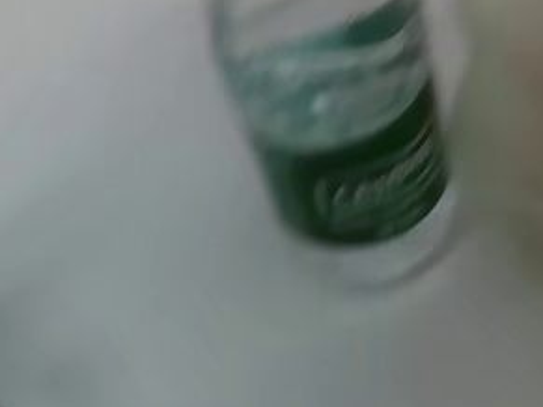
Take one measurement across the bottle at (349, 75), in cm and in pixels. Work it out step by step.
Real size ~ 5.8 cm
Opposite edges: (227, 91), (429, 65)
Size in the image = sqrt((429 - 227)**2 + (91 - 65)**2) = 204 px
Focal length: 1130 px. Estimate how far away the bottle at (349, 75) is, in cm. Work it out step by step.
Depth = focal length * real size / size in the image = 1130 * 5.8 / 204 = 32.1 cm
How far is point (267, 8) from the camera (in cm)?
29.5
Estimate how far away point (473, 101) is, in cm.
37.3
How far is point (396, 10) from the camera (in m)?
0.304
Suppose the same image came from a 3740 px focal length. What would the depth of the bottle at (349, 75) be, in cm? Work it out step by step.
Depth = focal length * real size / size in the image = 3740 * 5.8 / 204 = 106.3 cm
